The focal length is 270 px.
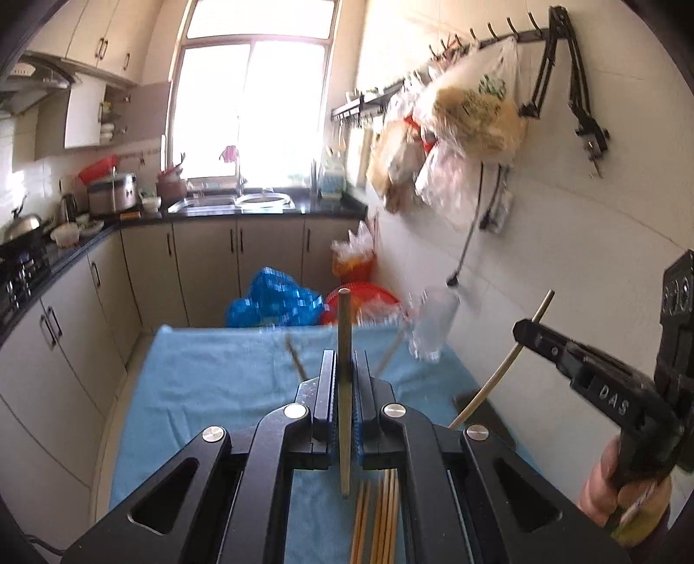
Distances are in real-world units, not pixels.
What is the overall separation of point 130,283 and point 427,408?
1.672 metres

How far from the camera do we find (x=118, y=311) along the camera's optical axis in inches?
42.40

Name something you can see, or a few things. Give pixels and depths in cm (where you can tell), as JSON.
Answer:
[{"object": "blue towel", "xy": [208, 391], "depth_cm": 41.9}, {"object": "blue bag", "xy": [273, 304], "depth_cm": 91.3}, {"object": "clear glass", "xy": [434, 326]}]

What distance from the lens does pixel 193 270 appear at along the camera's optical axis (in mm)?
1334

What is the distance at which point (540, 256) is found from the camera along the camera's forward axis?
0.482 meters

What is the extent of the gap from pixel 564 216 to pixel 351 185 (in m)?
1.450

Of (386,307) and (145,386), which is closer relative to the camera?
(145,386)

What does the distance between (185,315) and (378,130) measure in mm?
1543

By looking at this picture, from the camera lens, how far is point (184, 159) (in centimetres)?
134.1

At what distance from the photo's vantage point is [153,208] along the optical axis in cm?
123.4

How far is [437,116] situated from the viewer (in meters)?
0.485

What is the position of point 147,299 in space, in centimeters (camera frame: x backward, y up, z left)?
(-132.1, -6.0, 121.6)

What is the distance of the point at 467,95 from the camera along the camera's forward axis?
1.320 feet

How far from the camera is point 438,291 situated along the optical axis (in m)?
0.578

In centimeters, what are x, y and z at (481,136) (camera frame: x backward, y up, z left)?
(-45.5, 33.1, -29.6)

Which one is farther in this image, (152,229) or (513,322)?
(152,229)

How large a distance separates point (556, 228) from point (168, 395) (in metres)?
0.846

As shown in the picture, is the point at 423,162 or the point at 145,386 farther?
the point at 423,162
